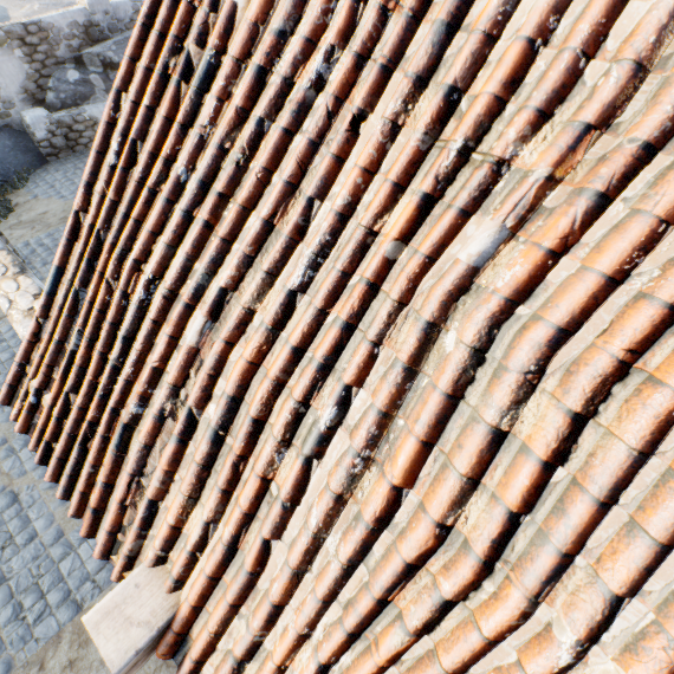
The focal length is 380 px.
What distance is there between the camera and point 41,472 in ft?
18.9

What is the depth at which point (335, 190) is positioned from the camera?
186cm

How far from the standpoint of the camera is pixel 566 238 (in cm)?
134

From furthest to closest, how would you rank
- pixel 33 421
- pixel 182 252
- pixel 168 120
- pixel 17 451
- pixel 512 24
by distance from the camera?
pixel 17 451, pixel 33 421, pixel 168 120, pixel 182 252, pixel 512 24

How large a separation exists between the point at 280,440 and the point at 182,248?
132cm

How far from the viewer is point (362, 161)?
1.74 metres

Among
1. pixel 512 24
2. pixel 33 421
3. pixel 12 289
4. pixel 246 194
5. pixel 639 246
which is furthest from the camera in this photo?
pixel 12 289

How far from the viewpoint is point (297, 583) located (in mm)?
1788

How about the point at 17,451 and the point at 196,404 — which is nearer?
the point at 196,404

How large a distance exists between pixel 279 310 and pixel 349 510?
101cm

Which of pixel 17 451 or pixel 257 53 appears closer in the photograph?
pixel 257 53

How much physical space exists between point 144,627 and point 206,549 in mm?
533

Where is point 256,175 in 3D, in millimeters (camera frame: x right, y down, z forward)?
(-422, -841, 2011)

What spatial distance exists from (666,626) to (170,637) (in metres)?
2.32

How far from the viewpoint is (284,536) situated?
6.08ft

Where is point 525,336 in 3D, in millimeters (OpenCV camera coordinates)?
(694, -1, 1383)

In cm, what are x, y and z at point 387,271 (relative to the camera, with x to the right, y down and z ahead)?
(22, -29, 168)

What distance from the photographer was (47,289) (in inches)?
114

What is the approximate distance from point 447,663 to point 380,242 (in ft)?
5.65

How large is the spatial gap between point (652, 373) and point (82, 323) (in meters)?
3.23

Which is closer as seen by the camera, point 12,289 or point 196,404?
point 196,404

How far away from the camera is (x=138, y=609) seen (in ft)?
6.99

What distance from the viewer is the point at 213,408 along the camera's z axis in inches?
84.9
